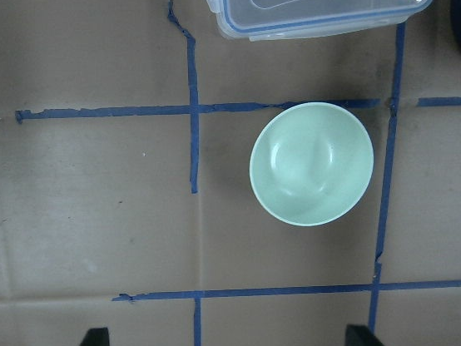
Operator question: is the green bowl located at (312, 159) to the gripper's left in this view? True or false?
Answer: False.
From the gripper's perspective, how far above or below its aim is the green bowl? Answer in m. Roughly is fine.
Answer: Estimate: 0.07 m up.
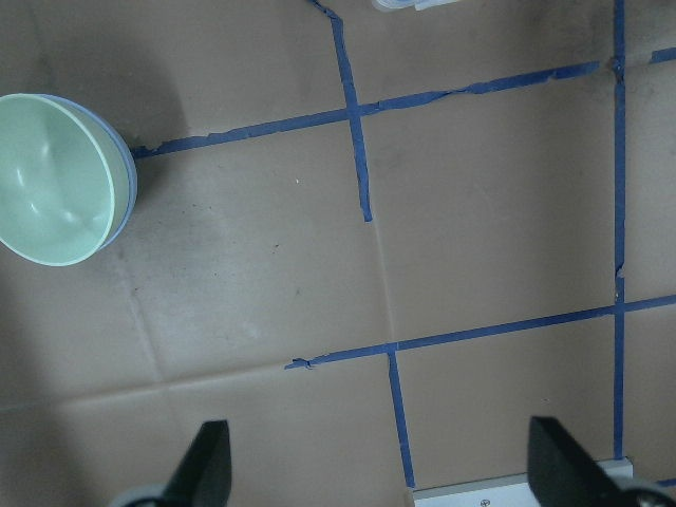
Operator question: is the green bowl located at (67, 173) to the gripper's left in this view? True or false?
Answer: True.
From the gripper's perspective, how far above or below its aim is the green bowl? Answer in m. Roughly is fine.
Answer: Estimate: 0.10 m up.
